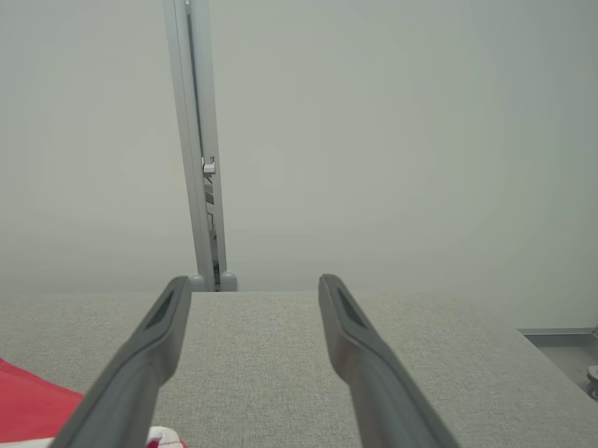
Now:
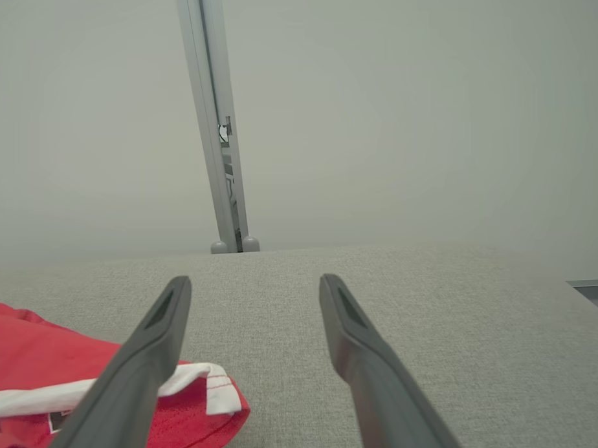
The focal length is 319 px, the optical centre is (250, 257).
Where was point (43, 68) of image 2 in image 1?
[32, 97]
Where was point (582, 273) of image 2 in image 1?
[546, 321]
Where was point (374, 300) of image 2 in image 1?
hidden
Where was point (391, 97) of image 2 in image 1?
[367, 148]
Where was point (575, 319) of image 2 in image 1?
[530, 379]
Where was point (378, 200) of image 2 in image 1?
[353, 242]
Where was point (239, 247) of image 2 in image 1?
[217, 282]
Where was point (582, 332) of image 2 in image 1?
[536, 393]
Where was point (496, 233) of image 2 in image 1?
[464, 280]
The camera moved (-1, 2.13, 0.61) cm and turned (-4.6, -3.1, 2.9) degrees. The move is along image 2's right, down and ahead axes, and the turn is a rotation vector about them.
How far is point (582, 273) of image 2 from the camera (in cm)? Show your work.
Match in image 1: (546, 321)
Lens distortion: too large to triangulate
Depth by eye ≈ 72.9 cm
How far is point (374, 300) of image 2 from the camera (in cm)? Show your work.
Match in image 1: hidden, so can't triangulate
Depth by eye ≈ 31.0 cm
